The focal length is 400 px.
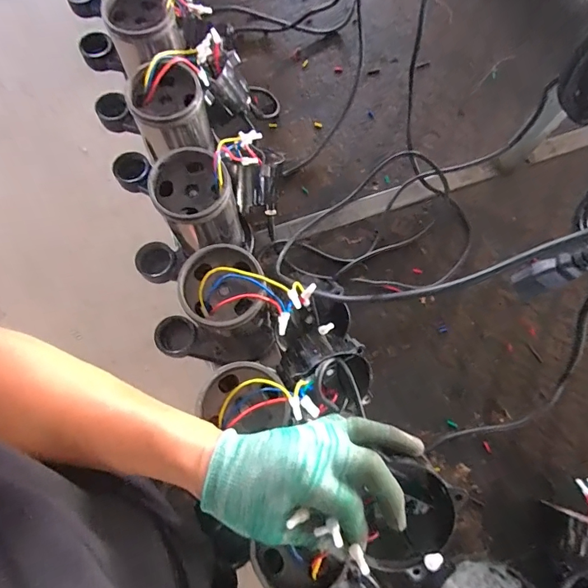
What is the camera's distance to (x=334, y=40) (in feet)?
2.44

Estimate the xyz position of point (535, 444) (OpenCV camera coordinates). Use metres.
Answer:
(0.328, 0.205, 0.544)

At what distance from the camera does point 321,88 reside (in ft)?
2.34

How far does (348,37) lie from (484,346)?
0.60 m

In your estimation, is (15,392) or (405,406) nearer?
(15,392)

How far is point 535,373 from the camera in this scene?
0.58 metres

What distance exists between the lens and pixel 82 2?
0.71 metres

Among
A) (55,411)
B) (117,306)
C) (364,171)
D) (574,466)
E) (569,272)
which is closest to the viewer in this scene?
(569,272)

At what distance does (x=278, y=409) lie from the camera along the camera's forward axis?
39.6cm

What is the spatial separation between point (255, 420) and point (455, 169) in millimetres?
505

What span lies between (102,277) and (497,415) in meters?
1.99

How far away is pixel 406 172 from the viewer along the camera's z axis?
0.66 metres

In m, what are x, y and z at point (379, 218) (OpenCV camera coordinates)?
(0.136, -0.121, 0.639)

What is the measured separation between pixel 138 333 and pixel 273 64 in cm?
183.9

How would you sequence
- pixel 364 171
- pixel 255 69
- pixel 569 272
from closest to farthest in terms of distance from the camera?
pixel 569 272 < pixel 364 171 < pixel 255 69

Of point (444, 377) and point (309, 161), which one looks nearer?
point (444, 377)

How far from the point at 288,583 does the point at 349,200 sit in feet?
1.68

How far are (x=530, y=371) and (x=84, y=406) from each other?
57.9cm

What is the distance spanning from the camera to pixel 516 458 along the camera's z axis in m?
0.54

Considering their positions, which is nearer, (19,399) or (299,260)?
(19,399)

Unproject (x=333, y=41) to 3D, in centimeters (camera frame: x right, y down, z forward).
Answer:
(7.4, -47.0, 74.5)

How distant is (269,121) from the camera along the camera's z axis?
0.67 m

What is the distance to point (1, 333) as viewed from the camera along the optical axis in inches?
12.29
